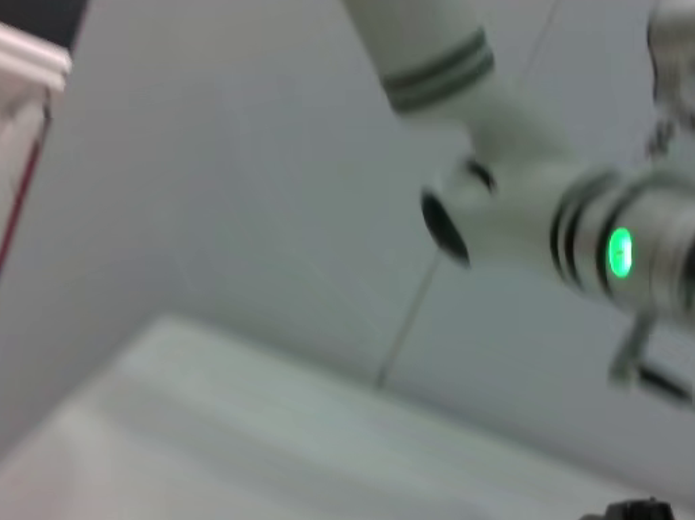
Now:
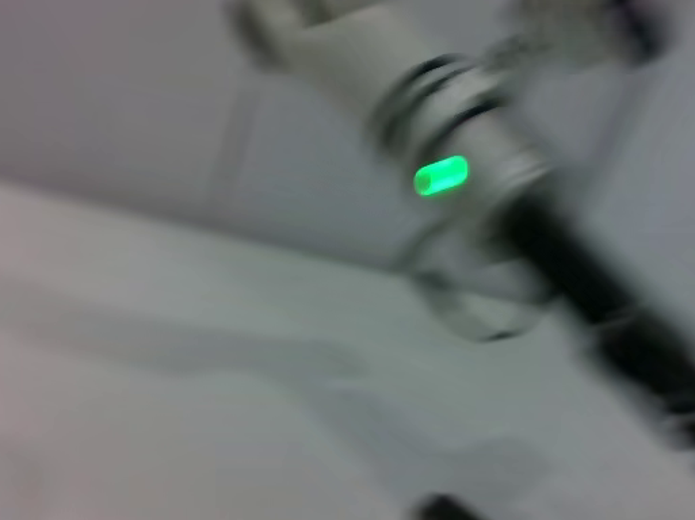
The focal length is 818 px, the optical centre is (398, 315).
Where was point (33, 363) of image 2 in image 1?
[215, 514]
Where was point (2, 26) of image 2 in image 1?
[247, 196]
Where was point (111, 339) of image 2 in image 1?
[290, 502]
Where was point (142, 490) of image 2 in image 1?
out of view
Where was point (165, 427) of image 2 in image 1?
out of view
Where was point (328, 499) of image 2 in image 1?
out of view
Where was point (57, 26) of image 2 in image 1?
[295, 201]
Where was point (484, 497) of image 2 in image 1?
out of view
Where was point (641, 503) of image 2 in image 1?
out of view
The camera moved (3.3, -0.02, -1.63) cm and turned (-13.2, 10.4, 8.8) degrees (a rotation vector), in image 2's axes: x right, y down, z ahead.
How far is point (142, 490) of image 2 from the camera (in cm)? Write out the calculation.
Match in image 1: out of view, so can't triangulate
Depth by eye ≈ 41.1 cm
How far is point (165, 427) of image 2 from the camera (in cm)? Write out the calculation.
Match in image 1: out of view, so can't triangulate
Depth by eye ≈ 47.0 cm
